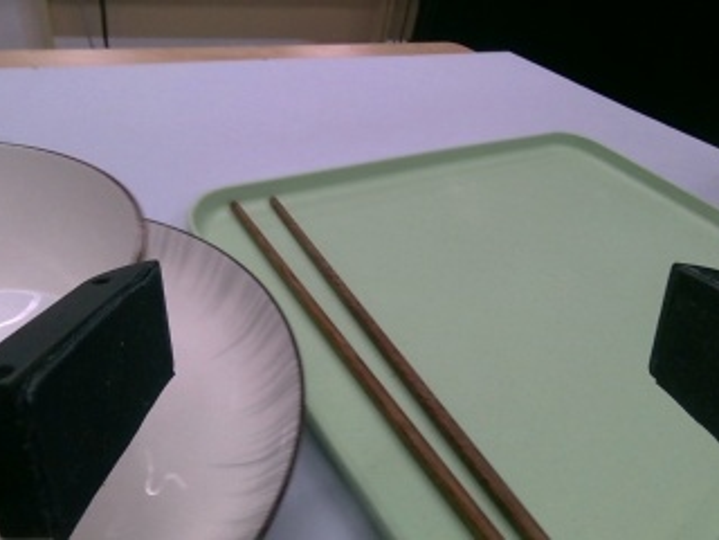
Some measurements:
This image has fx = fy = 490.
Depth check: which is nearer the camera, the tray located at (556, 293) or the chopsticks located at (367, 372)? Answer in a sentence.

Measured from the camera, the closer of the tray located at (556, 293) and the chopsticks located at (367, 372) is the chopsticks.

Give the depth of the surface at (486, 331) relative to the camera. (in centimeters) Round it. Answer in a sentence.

The distance from the camera to the surface at (486, 331) is 24 cm.

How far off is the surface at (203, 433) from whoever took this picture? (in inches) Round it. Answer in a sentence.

The range from the camera to the surface at (203, 433) is 7 in.

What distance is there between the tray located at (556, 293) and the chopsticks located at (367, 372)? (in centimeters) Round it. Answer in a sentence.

The distance of the tray located at (556, 293) from the chopsticks located at (367, 372) is about 13 cm.

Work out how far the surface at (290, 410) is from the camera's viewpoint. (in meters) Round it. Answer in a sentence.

The surface at (290, 410) has a depth from the camera of 0.15 m.

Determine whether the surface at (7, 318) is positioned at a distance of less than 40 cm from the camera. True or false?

True.

